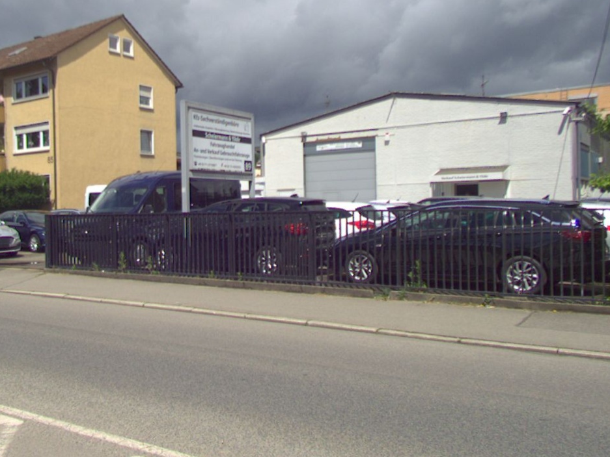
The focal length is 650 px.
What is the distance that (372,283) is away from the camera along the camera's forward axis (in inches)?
438

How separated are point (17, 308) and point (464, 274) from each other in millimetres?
7290

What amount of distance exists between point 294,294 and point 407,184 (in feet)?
71.6

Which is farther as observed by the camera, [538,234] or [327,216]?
[327,216]

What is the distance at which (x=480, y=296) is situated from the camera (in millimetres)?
10540

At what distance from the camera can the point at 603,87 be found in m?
52.9

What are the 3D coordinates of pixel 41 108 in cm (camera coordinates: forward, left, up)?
(3218, 1376, 611)

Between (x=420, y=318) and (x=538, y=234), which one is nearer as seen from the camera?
(x=420, y=318)

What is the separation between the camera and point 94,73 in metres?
33.9

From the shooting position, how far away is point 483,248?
1108 centimetres

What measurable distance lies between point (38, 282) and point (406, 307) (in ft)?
26.1

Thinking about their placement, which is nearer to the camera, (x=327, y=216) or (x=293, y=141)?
(x=327, y=216)

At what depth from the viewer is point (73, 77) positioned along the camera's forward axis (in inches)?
1282

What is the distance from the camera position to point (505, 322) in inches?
354

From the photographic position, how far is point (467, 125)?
102 feet

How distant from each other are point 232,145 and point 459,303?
677 centimetres

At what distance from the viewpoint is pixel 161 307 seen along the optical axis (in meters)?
10.3

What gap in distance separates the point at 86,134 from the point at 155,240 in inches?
881

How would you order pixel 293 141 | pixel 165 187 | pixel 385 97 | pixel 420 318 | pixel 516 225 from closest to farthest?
pixel 420 318, pixel 516 225, pixel 165 187, pixel 385 97, pixel 293 141

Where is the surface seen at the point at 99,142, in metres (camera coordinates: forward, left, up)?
(34.13, 11.22, 4.57)

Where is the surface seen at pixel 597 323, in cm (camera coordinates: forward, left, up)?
(882, -349, -112)

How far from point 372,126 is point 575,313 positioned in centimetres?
2424

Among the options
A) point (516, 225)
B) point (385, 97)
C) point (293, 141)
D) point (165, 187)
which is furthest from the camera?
point (293, 141)
